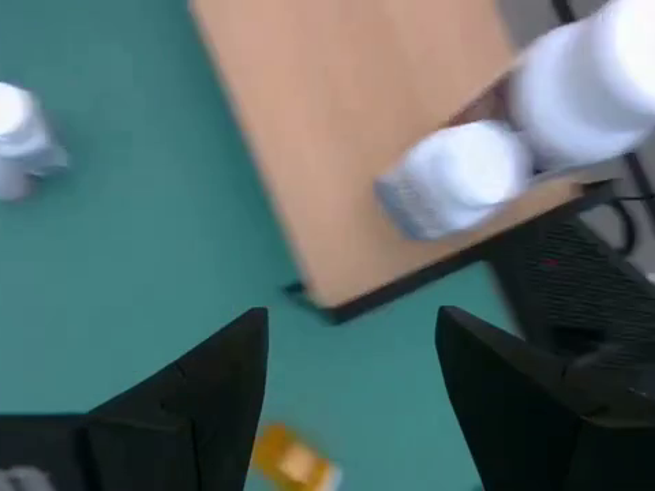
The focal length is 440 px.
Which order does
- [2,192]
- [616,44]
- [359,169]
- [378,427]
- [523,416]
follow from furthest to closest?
1. [378,427]
2. [2,192]
3. [359,169]
4. [616,44]
5. [523,416]

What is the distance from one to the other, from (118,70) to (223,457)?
0.41 meters

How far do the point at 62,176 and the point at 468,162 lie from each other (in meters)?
0.34

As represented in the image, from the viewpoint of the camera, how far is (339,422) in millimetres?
404

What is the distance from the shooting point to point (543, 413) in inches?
2.59

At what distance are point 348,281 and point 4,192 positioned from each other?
0.927ft

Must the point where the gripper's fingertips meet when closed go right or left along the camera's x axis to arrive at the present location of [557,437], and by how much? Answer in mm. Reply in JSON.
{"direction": "right", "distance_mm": 26}

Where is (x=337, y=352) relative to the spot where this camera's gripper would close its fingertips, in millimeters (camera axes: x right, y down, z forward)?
(3, 80, 301)

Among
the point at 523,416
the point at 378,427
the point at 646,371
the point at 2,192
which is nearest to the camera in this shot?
the point at 523,416

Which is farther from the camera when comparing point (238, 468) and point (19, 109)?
point (19, 109)

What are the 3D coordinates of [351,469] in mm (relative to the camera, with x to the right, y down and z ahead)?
(21, 205, 402)

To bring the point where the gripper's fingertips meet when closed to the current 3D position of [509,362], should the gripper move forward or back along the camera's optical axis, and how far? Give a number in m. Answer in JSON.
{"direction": "back", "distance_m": 0.034}

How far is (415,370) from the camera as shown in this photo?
425mm

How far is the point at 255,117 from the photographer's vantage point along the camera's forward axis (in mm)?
265

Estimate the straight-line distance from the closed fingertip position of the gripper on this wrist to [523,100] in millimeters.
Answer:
151

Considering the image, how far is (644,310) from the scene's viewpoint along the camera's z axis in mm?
850

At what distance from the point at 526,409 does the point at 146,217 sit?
0.37 m

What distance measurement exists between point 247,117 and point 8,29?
0.28 metres

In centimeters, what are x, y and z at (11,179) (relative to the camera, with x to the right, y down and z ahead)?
(-24.5, -5.1, 33.0)

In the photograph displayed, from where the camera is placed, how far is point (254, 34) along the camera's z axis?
0.888 feet

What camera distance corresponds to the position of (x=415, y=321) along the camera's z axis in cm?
43.1

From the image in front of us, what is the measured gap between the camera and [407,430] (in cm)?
41.7

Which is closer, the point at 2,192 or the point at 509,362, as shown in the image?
the point at 509,362

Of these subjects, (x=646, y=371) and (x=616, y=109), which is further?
(x=646, y=371)

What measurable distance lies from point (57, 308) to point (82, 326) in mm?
25

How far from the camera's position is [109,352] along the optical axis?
0.37m

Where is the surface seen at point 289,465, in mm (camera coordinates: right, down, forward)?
(-30, 177, 351)
